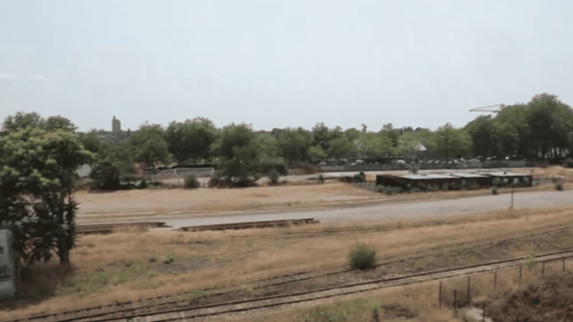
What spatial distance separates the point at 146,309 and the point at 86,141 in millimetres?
73128

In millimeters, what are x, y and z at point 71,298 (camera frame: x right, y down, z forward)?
(-9789, 6293, 17800)

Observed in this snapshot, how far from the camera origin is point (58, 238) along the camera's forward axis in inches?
829

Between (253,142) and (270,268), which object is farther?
(253,142)

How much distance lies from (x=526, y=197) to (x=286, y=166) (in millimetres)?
40215

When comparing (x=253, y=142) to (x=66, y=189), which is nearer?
(x=66, y=189)

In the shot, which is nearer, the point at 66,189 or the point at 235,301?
the point at 235,301

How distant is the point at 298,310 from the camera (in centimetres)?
1575

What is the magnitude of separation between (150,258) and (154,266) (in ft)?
4.58

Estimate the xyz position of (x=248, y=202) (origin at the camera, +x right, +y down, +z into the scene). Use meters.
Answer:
(-4.71, 5.11, 47.63)

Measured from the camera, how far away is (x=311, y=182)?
66.6 metres

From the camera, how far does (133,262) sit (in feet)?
76.2

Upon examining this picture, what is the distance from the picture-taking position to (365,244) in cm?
2596

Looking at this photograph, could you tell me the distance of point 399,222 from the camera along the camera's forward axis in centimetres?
3419

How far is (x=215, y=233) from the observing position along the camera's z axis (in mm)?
30252

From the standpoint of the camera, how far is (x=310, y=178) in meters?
71.3

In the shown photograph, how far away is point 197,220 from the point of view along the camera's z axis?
1412 inches

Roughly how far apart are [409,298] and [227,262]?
432 inches

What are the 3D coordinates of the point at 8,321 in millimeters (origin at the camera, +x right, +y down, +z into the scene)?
(-10934, 6318, 15375)

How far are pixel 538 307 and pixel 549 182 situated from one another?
188 feet

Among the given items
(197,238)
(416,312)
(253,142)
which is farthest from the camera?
(253,142)

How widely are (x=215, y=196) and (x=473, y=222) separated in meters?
32.4

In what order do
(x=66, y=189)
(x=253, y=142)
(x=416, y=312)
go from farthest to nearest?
(x=253, y=142), (x=66, y=189), (x=416, y=312)
